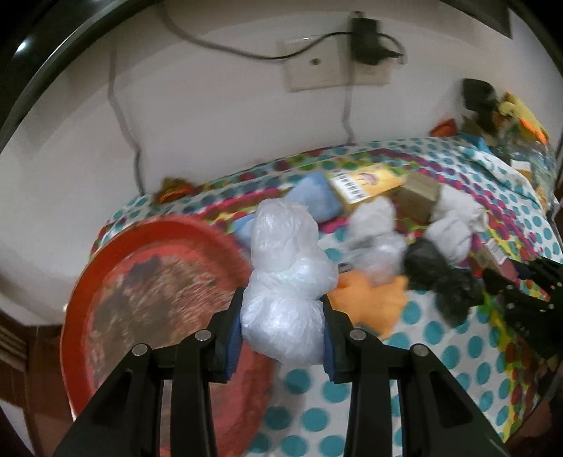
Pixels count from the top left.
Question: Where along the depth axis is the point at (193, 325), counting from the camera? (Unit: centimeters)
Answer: It's 20.2 cm away.

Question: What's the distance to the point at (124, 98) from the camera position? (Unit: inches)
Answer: 7.8 in from the camera.

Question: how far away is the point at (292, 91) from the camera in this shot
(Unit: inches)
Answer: Approximately 10.2 in.

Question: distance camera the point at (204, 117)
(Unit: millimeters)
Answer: I'd say 265 mm.

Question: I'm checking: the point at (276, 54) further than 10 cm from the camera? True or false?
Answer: true

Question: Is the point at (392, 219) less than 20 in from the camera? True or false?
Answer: true

